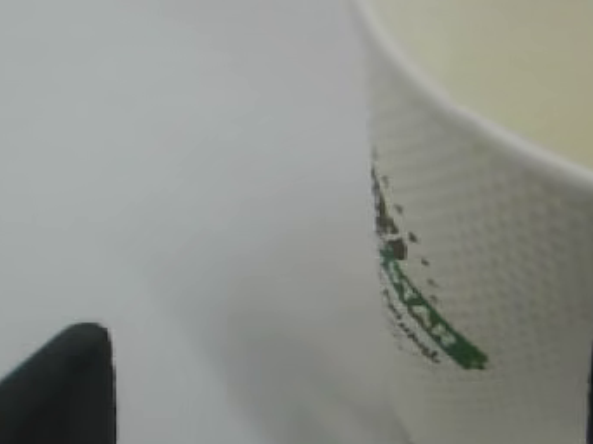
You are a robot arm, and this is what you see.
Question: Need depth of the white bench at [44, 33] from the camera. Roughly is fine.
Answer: Around 30 centimeters.

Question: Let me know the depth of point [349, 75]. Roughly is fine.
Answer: Around 29 centimeters.

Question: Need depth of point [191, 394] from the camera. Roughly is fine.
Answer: Around 21 centimeters.

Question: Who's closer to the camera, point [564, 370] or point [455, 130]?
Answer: Point [455, 130].

